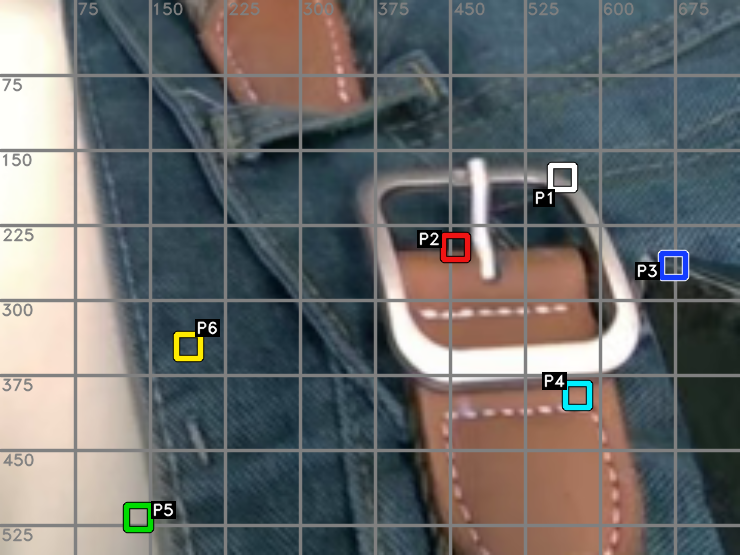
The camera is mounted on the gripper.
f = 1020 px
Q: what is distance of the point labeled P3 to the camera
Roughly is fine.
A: about 101 mm
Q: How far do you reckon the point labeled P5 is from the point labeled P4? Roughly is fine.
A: about 69 mm
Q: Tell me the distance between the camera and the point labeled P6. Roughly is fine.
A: about 173 mm
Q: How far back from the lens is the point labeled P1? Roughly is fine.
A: about 184 mm
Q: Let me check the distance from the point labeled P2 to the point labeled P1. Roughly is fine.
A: about 23 mm
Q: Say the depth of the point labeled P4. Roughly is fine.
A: about 155 mm
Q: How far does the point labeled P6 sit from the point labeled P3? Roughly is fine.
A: about 95 mm
